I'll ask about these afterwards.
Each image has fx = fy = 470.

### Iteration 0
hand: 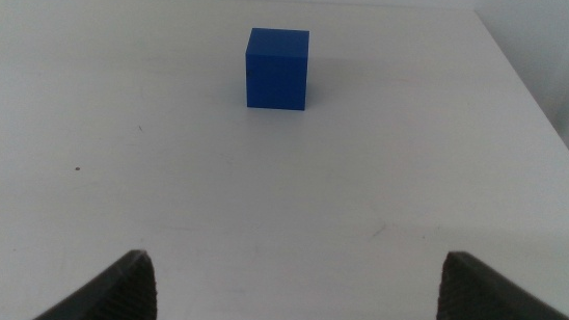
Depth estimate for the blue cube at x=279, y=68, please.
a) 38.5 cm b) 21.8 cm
a

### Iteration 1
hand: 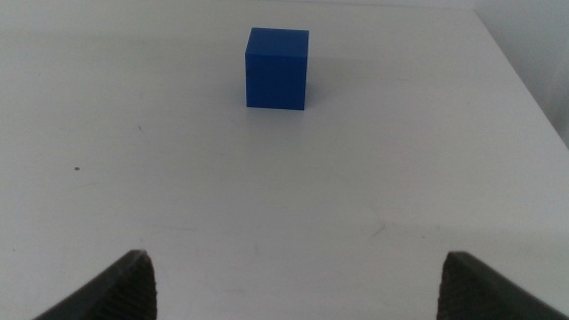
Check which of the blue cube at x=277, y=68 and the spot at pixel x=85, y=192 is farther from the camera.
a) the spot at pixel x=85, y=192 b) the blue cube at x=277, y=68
b
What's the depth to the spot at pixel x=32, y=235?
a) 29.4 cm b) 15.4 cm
a

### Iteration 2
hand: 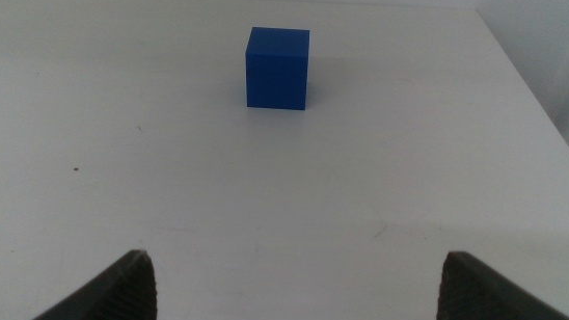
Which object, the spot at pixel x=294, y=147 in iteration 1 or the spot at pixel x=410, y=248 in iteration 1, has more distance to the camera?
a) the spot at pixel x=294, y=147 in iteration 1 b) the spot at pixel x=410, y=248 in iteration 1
a
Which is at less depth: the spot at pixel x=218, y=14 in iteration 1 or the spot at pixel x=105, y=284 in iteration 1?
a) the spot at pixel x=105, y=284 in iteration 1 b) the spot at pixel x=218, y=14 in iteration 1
a

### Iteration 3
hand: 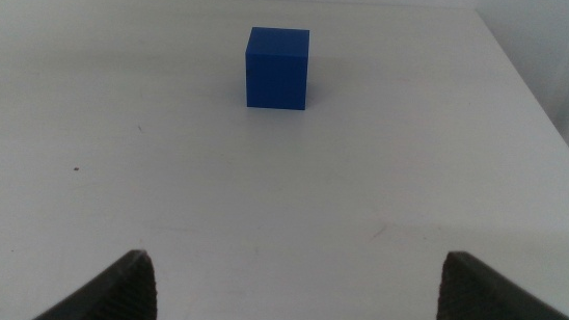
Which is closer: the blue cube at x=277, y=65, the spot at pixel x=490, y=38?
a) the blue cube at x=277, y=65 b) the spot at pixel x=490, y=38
a

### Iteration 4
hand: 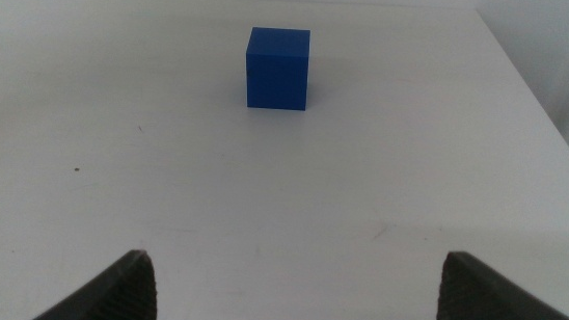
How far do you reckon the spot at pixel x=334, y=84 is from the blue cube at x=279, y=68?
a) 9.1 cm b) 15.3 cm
a
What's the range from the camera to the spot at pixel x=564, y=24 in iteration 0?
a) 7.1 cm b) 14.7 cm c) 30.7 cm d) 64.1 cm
d
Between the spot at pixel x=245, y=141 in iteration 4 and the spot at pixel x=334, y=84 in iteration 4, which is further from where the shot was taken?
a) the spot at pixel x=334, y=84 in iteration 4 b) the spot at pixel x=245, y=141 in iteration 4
a
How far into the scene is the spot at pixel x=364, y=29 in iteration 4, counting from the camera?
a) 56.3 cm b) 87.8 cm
a
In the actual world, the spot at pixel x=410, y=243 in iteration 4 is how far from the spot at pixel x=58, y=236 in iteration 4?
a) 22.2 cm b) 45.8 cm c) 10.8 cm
a
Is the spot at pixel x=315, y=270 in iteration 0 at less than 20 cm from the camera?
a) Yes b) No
b
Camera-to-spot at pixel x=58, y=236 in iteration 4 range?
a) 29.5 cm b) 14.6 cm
a
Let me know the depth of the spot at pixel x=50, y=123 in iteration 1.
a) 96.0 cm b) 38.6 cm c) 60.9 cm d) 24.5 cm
b
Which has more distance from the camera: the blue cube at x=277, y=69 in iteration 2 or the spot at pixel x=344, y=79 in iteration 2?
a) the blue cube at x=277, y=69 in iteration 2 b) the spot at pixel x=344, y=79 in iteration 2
b
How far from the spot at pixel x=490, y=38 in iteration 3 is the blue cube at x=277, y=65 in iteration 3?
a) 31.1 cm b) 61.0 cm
a
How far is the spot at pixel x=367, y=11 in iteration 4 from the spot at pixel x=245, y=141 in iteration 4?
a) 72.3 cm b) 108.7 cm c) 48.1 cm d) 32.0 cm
d
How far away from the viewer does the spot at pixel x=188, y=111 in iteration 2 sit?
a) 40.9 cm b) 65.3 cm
a
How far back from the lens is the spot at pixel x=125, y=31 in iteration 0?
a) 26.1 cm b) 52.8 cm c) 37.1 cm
b
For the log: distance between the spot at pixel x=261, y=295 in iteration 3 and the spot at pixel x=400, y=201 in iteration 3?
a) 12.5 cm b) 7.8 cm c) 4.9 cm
a
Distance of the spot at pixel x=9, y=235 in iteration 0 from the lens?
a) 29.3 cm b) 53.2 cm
a
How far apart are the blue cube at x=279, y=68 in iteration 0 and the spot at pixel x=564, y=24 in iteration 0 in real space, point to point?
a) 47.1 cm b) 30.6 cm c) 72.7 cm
a
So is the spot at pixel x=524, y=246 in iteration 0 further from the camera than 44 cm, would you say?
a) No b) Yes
a
